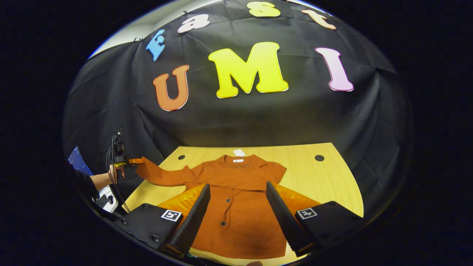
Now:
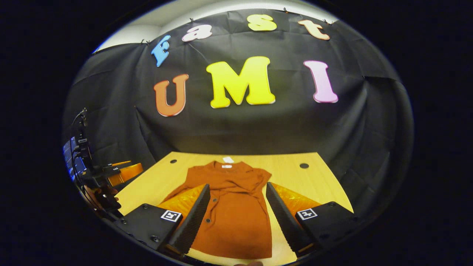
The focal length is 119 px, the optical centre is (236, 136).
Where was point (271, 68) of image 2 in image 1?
[281, 53]
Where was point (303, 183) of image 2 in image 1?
[318, 177]
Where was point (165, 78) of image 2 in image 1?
[164, 71]
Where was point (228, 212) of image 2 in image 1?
[244, 212]
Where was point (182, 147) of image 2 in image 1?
[190, 141]
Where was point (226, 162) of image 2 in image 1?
[237, 156]
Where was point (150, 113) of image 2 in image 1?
[153, 109]
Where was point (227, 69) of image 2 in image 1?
[232, 56]
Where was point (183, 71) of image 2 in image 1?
[182, 62]
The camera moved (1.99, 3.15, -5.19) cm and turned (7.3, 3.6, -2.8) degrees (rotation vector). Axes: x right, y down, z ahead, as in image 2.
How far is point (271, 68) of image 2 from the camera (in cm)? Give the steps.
Same point in image 1: (281, 53)
Lens distortion: too large to triangulate
Estimated depth ≈ 55.3 cm
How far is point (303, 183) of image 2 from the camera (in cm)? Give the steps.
Same point in image 1: (318, 177)
Lens distortion: too large to triangulate
Estimated depth ≈ 45.0 cm
